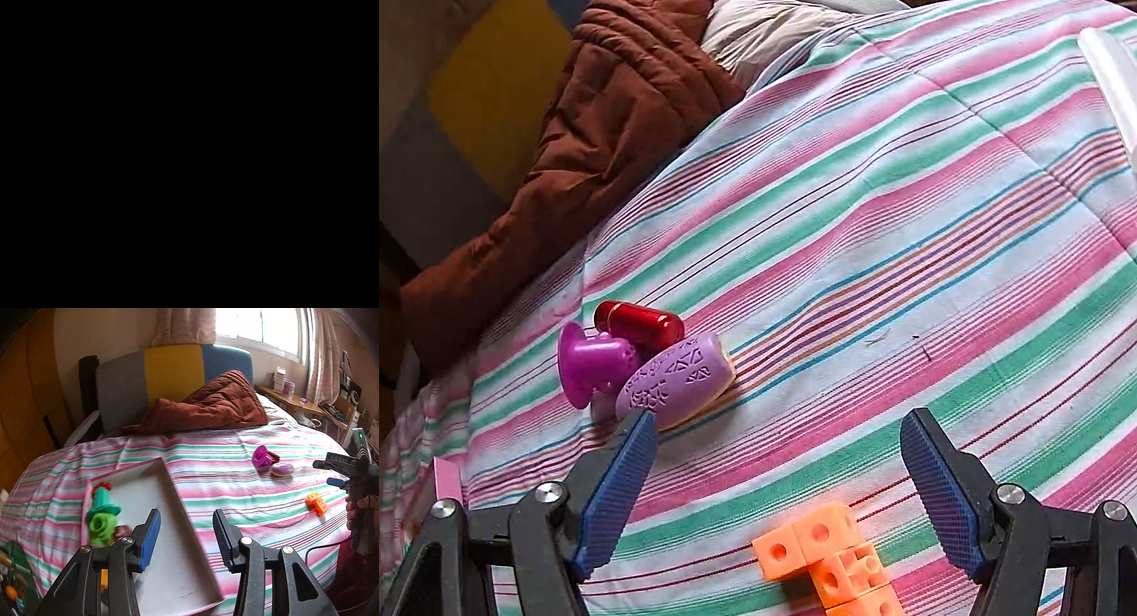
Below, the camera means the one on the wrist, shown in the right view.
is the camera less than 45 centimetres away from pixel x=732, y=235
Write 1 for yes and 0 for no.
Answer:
1
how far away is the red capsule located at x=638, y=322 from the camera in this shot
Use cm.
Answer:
~23.2 centimetres
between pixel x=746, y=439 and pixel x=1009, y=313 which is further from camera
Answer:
pixel x=746, y=439
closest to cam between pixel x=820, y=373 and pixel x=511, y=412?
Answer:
pixel x=820, y=373
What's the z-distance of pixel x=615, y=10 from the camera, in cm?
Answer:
~37.4 centimetres
